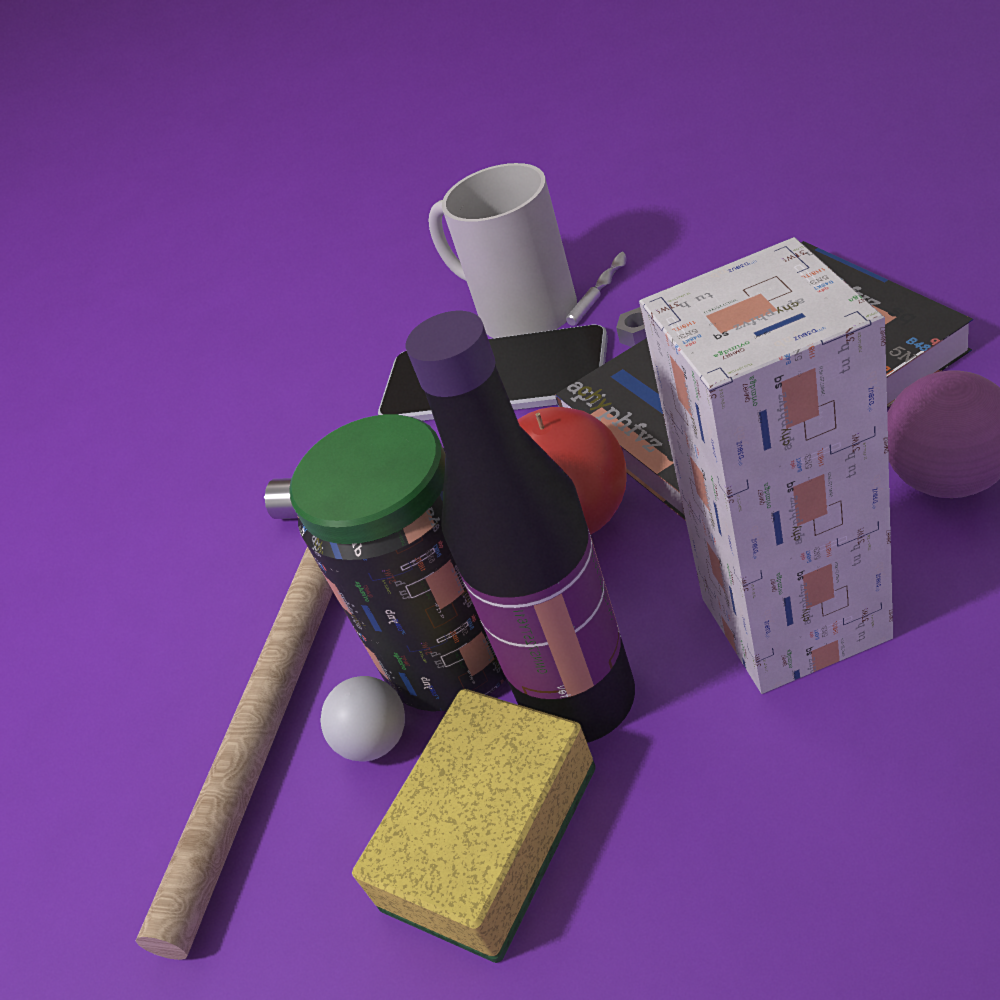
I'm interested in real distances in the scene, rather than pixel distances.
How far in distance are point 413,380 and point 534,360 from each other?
0.090 metres

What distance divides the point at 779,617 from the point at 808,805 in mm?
84

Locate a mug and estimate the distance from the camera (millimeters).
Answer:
(507, 249), 731 millimeters

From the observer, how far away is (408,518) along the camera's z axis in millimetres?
474

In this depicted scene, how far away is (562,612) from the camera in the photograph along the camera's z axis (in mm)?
465

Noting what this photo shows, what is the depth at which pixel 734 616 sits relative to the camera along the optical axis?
1.675ft

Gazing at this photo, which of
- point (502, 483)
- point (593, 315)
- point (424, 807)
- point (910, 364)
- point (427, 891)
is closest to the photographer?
point (502, 483)

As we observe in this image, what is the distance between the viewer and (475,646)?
1.756 feet

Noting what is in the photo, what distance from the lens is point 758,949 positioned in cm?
43.9

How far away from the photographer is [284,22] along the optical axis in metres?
1.453

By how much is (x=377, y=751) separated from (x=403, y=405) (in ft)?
0.950

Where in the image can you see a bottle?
(520,537)

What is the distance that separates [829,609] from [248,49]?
122.0 cm

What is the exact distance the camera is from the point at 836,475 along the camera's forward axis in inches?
17.33

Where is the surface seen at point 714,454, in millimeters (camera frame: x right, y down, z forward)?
(84, -18, 423)

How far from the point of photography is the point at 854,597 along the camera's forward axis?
19.49 inches

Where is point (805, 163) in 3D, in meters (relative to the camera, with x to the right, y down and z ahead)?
(0.242, -0.267, 0.853)

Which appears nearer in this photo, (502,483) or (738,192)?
(502,483)
